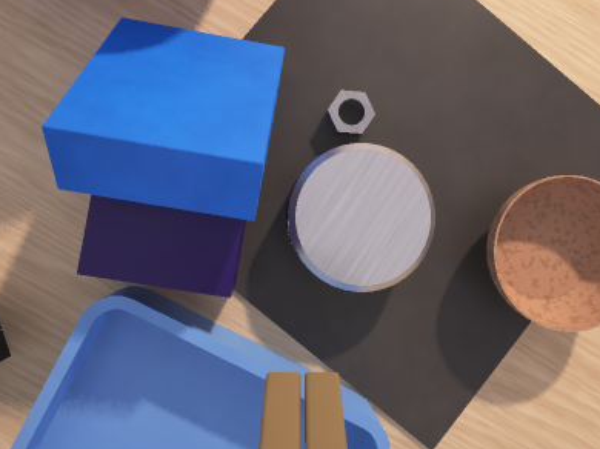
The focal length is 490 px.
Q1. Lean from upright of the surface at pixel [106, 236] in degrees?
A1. 90

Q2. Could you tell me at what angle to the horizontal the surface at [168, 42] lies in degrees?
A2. 42

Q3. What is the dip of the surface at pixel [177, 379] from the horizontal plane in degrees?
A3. 0

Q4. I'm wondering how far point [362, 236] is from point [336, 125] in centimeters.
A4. 7.1

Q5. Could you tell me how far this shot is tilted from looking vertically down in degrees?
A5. 4

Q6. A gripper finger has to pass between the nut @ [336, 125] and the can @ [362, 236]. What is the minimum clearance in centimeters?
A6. 0.8

